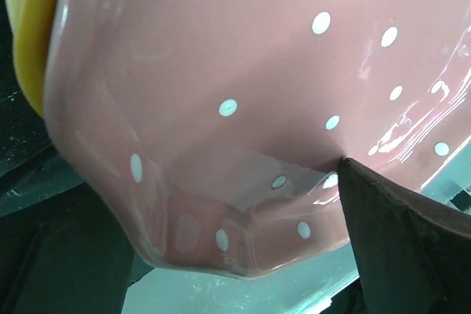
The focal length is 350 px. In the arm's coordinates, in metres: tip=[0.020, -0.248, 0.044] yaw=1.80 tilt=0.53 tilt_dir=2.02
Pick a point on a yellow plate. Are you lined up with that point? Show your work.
Yellow plate: pixel (34, 6)
Spot straight below the gripper: (243, 164)
Gap right in the image ≈ -0.049 m
Gap up in the image ≈ 0.094 m
Image right, in the arm's axes = (cos(yaw), sin(yaw)) = (cos(1.80), sin(1.80)) = (-0.227, 0.974)
Image up, in the arm's axes = (-sin(yaw), cos(yaw)) = (-0.974, -0.227)
Move = gap right × image right + gap up × image up = -0.049 × (-0.227, 0.974) + 0.094 × (-0.974, -0.227) = (-0.080, -0.069) m
Goal = tip + move = (0.020, -0.248) + (-0.080, -0.069) = (-0.060, -0.317) m
Length of the move = √((-0.080)² + (-0.069)²) = 0.106 m
Lined up (within 0.02 m)? 0.106 ≥ 0.02, so no
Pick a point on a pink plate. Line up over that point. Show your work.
Pink plate: pixel (252, 47)
Spot straight below the gripper: (243, 164)
Gap right in the image ≈ -0.006 m (measured parallel to the ground, though from here the point appears right of the landing spot)
Gap up in the image ≈ 0.067 m
Image right, in the arm's axes = (cos(yaw), sin(yaw)) = (cos(1.80), sin(1.80)) = (-0.227, 0.974)
Image up, in the arm's axes = (-sin(yaw), cos(yaw)) = (-0.974, -0.227)
Move = gap right × image right + gap up × image up = -0.006 × (-0.227, 0.974) + 0.067 × (-0.974, -0.227) = (-0.064, -0.021) m
Goal = tip + move = (0.020, -0.248) + (-0.064, -0.021) = (-0.044, -0.269) m
Length of the move = √((-0.064)² + (-0.021)²) = 0.067 m
Lined up to begin with (within 0.02 m)? 0.067 ≥ 0.02, so no
